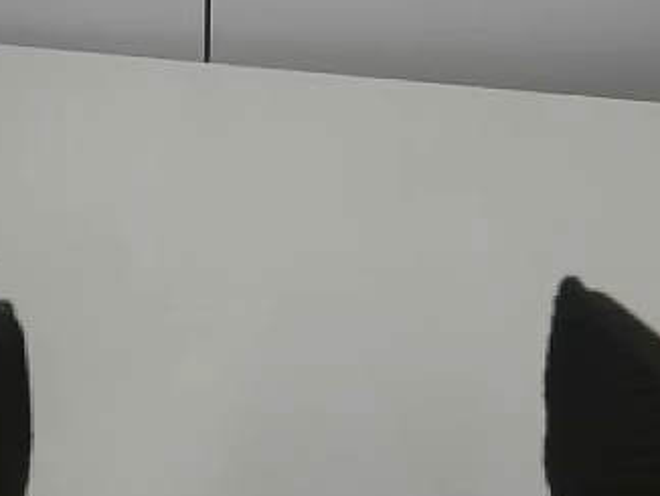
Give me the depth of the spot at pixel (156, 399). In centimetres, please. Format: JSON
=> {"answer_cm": 42.1}
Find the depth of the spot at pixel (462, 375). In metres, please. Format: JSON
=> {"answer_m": 0.446}
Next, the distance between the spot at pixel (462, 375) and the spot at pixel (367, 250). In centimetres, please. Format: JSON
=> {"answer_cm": 9.0}
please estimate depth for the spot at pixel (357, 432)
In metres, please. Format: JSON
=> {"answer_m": 0.417}
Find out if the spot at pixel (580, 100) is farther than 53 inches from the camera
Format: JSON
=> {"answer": false}
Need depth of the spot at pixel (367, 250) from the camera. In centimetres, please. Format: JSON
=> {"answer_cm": 50.6}
